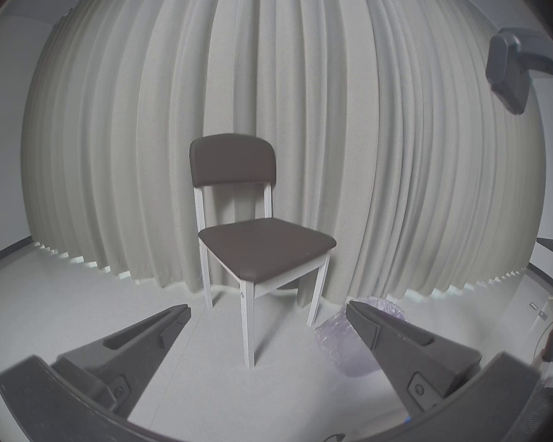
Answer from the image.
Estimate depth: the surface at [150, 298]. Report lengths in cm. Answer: 73.3
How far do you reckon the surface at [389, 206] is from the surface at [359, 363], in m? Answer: 0.605
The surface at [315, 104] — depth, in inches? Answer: 23.6
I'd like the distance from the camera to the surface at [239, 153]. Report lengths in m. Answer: 0.648
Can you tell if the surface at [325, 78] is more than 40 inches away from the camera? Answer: No.
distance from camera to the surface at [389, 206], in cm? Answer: 66.2
